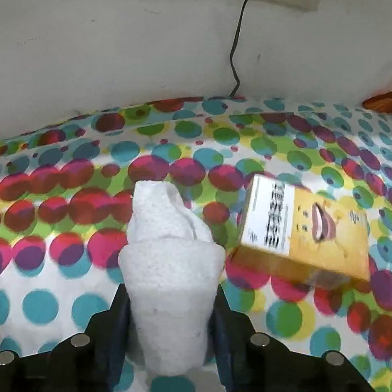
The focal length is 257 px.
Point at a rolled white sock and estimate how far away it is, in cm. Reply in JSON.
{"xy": [170, 277], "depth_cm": 9.7}
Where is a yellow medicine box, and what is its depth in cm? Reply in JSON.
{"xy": [305, 231], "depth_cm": 13.2}
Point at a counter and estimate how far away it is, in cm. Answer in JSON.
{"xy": [38, 306], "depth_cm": 14.3}
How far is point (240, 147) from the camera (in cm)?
20.7
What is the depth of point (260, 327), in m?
0.14
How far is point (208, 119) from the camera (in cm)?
22.5
